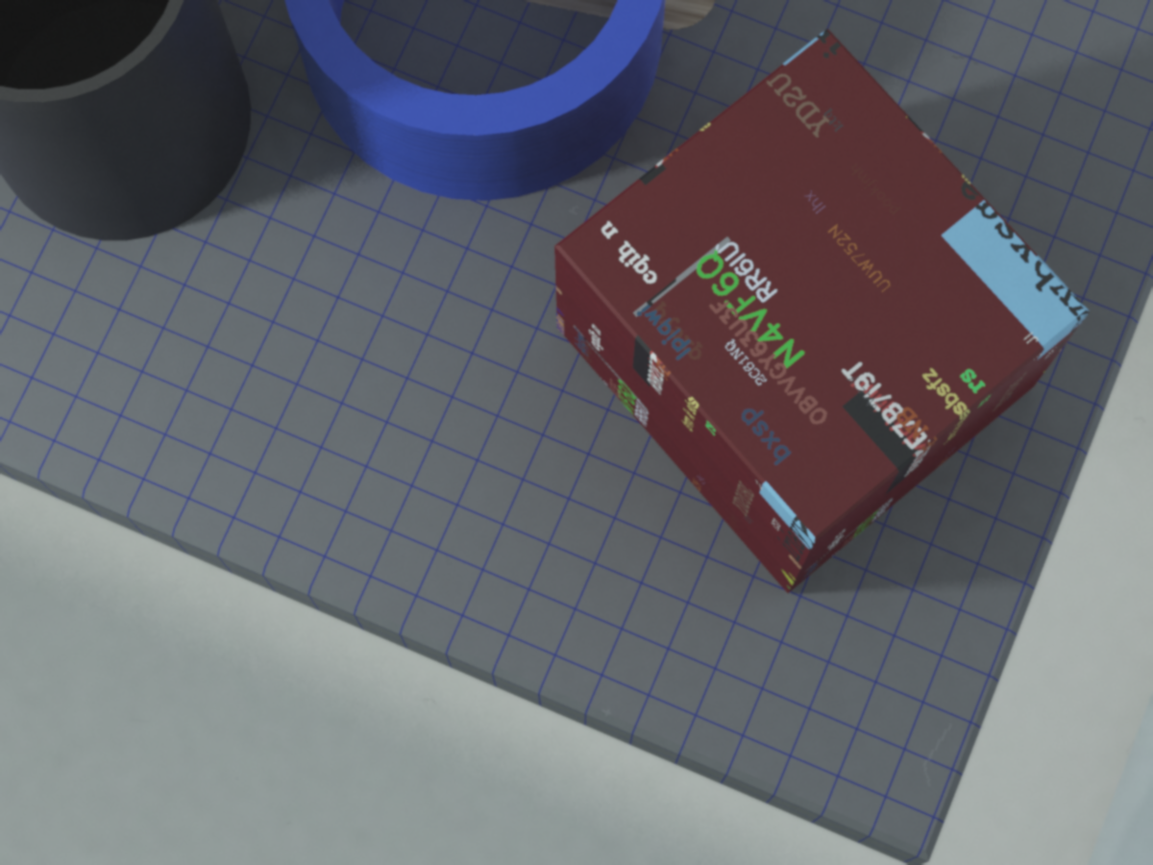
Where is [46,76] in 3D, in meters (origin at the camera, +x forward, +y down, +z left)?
(0.622, -0.094, 0.140)

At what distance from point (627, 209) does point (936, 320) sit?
75mm

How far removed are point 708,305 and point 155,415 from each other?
0.509 ft

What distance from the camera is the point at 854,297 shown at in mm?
540

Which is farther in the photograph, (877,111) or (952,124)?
(952,124)

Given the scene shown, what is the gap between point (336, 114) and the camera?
60.2cm

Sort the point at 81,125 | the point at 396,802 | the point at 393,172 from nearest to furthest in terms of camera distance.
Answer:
the point at 81,125 < the point at 393,172 < the point at 396,802

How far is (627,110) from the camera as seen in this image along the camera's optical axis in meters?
0.608

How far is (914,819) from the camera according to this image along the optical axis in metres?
0.581

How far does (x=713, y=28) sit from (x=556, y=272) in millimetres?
106

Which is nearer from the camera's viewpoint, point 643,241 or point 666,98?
point 643,241

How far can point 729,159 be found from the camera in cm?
54.7

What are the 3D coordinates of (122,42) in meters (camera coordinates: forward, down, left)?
(0.625, -0.103, 0.120)

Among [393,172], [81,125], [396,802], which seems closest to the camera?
[81,125]

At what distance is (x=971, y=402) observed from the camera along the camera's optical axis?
1.751 feet

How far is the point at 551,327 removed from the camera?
610 mm

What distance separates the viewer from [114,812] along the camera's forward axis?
1303mm

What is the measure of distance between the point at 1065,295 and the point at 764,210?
0.072 metres

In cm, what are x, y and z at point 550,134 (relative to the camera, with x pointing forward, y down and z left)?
(58.1, -7.4, 0.7)

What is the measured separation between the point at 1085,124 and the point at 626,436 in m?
0.148

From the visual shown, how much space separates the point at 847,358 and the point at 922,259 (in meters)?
0.030

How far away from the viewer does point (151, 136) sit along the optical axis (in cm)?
55.9
